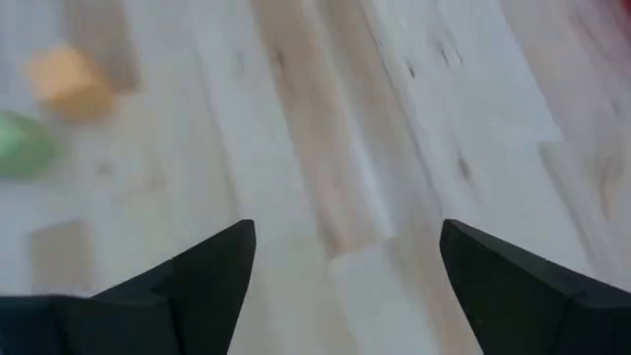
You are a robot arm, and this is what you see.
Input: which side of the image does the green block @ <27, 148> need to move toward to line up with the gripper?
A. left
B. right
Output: B.
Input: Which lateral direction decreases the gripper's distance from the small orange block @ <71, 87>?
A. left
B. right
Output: A.
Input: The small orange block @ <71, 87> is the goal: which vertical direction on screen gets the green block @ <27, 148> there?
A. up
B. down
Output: A.
